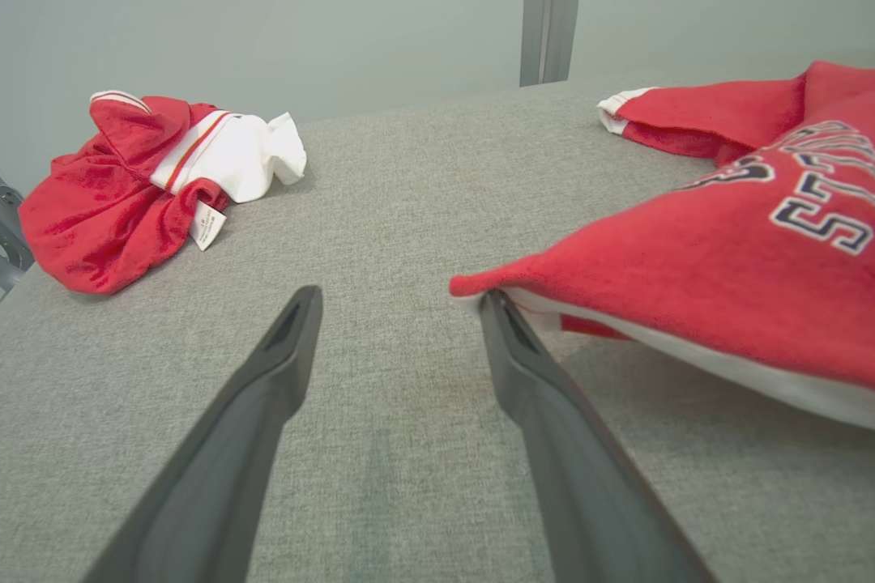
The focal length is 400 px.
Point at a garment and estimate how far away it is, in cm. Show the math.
Position in the image: (178, 156)
Edges: (28, 241), (234, 113)
Span in the image = √((234 − 28)² + (241 − 113)²) = 243 px
Physical span ≈ 17.1 cm
Distance = focal length × physical span ÷ span in the image = 400 × 17.1 ÷ 243 = 28.1 cm
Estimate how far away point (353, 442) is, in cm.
14.9
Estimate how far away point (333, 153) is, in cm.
30.7
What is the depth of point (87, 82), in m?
0.62
